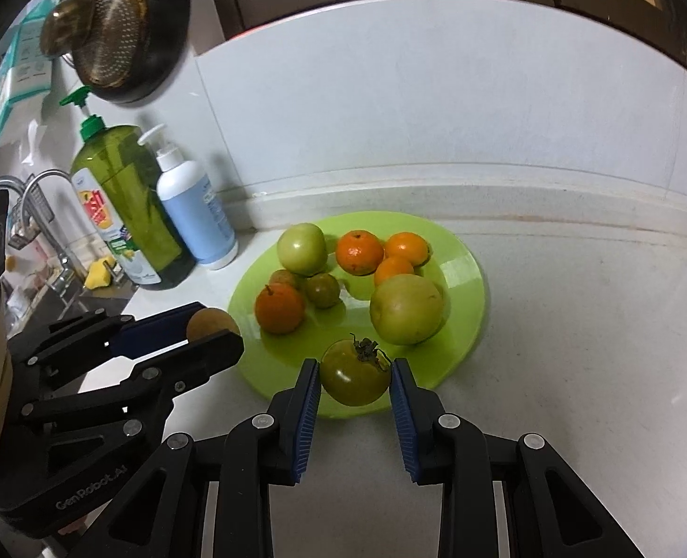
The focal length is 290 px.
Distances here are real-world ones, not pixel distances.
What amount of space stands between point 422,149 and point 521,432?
0.27m

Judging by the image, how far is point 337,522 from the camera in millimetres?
127

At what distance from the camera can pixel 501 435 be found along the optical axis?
0.469 ft

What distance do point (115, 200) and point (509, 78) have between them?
425mm

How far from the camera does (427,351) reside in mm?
186

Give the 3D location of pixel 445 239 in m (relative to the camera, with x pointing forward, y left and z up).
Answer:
(0.255, -0.094, 0.037)

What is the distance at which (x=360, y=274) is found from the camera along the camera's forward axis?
261 millimetres

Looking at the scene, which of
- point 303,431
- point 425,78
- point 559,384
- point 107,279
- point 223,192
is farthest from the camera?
point 107,279

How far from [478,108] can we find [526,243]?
0.15m

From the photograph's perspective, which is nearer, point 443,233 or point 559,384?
point 559,384

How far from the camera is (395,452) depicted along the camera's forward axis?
0.15m

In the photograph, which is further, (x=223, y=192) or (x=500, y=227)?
(x=223, y=192)

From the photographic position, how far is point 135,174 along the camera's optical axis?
251mm

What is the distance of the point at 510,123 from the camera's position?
0.746 ft

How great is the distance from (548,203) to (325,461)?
1.090 ft

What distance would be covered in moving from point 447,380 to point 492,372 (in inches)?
1.33

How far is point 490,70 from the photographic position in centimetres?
19.5

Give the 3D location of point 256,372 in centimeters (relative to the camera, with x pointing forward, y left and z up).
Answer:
(20.0, 6.4, -6.8)

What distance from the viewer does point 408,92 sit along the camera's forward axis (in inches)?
9.23

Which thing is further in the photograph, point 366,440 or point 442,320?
point 442,320

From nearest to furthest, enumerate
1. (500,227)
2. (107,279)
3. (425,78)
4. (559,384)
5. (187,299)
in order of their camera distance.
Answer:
1. (559,384)
2. (425,78)
3. (500,227)
4. (187,299)
5. (107,279)

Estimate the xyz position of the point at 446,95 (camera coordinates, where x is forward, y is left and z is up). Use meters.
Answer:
(0.227, -0.097, 0.179)

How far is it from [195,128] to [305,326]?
0.28m
